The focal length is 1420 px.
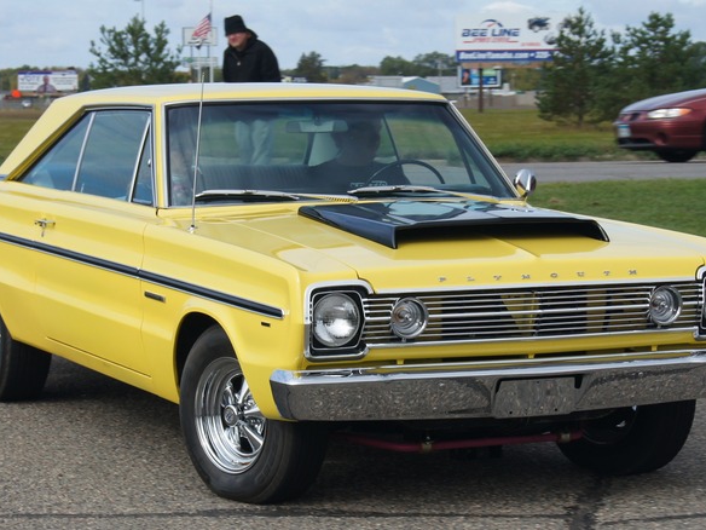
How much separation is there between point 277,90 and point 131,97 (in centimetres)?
65

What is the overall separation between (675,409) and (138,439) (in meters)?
2.21

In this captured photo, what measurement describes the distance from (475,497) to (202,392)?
102cm

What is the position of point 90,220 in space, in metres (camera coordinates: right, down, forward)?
(-1.07, -0.18, 5.77)

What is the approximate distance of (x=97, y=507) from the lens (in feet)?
15.9

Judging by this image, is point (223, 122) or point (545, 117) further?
point (545, 117)

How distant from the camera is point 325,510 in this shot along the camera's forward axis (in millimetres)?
4796

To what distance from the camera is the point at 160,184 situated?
5694mm

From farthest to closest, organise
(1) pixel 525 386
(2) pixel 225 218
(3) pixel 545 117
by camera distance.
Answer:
(3) pixel 545 117 > (2) pixel 225 218 > (1) pixel 525 386

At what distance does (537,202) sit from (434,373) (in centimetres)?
964

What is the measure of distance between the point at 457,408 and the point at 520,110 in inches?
2857

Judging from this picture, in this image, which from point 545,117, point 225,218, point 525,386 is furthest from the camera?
point 545,117

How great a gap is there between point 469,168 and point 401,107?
410 mm

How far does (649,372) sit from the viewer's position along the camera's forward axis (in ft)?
15.4

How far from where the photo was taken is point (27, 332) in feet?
20.7

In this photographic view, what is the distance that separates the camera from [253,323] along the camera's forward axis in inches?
180

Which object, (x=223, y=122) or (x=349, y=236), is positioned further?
(x=223, y=122)

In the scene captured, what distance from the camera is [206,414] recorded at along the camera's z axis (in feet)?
16.3

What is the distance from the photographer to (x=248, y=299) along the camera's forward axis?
4602 mm

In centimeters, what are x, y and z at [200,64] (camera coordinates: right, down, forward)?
(-61, -80, 568)

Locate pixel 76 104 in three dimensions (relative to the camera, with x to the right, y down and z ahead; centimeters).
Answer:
(-132, -76, 677)

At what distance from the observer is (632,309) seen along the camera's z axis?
4.75 m

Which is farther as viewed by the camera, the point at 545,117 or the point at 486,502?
the point at 545,117
